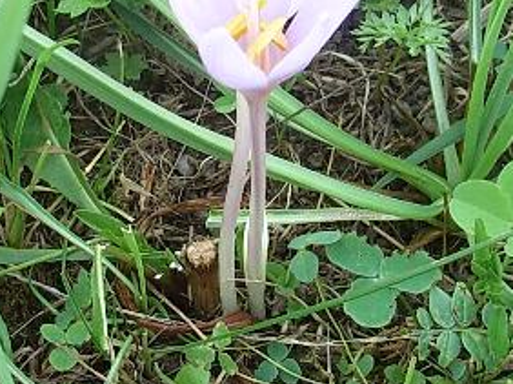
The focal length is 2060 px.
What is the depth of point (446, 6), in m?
0.573
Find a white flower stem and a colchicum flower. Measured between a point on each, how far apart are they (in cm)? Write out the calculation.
White flower stem: pixel (257, 208), depth ≈ 46.0 cm
Colchicum flower: pixel (255, 2), depth ≈ 42.6 cm
Difference across the image ≈ 4.6 cm
Depth difference = 46.0 - 42.6 = 3.4 cm
Straight-line distance = √(difference across the image² + depth difference²) = √(4.6² + 3.4²) = 5.7 cm
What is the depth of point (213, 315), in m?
0.508
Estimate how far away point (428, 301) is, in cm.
50.5
